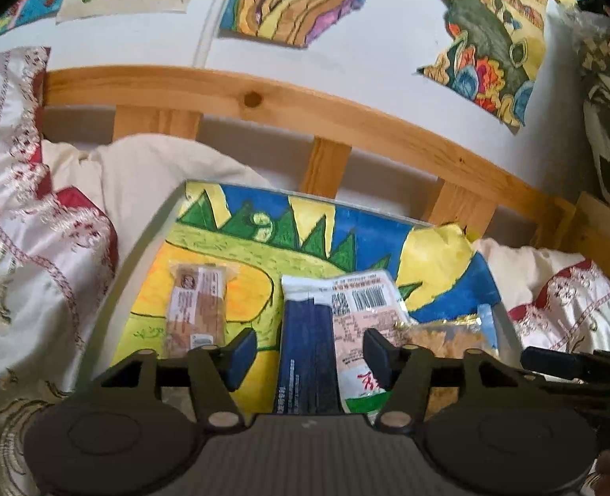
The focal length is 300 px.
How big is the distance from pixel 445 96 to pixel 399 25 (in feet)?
0.437

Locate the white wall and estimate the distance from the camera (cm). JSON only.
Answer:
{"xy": [367, 59], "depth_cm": 35.0}

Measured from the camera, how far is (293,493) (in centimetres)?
3.7

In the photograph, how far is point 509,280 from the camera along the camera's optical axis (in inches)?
12.86

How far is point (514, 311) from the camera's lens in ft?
0.956

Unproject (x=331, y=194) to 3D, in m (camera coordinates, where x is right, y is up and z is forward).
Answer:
(0.034, 0.069, 0.374)

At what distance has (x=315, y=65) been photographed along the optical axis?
350 millimetres

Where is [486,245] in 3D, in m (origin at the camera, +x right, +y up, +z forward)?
(0.270, 0.008, 0.376)

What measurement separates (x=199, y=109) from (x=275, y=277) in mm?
219

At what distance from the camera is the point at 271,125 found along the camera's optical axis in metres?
0.323

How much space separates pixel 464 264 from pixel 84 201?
407 mm

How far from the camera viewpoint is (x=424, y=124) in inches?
15.71

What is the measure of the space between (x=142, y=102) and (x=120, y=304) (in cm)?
25.0

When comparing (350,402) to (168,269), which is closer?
(350,402)

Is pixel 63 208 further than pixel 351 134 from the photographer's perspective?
No

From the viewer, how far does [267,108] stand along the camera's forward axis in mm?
314

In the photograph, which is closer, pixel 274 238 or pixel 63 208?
pixel 63 208

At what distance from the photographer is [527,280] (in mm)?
332
